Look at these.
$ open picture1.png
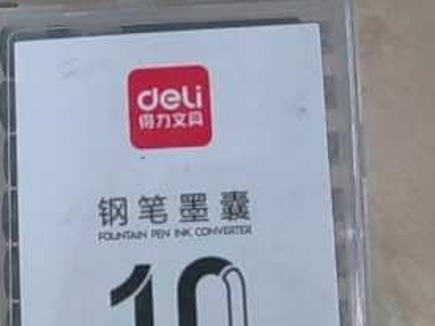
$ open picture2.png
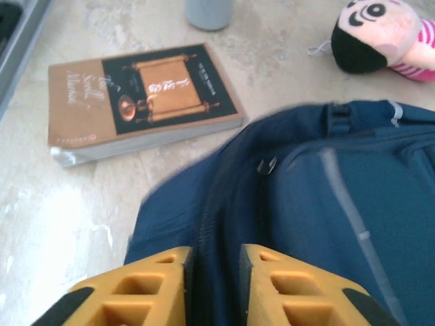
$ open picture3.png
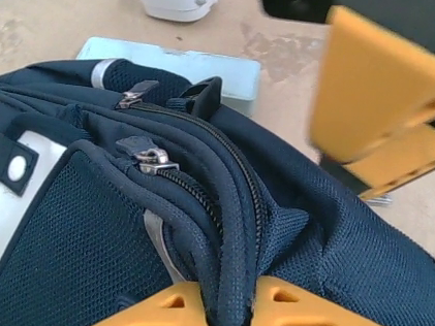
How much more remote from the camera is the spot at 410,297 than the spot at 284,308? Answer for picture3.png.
2.8 centimetres
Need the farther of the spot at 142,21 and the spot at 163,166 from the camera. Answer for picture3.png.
the spot at 142,21
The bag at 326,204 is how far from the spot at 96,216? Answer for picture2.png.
21.0 centimetres
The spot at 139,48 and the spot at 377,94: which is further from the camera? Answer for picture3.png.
the spot at 139,48
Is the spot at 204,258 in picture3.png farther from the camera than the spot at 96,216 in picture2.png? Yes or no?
no
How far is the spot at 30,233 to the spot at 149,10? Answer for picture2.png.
36.7 centimetres
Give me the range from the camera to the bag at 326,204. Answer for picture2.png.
17.3 centimetres
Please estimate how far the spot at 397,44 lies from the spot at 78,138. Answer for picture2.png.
40.0 centimetres
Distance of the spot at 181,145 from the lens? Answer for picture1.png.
8.8 centimetres
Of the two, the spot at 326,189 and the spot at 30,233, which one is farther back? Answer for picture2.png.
the spot at 30,233
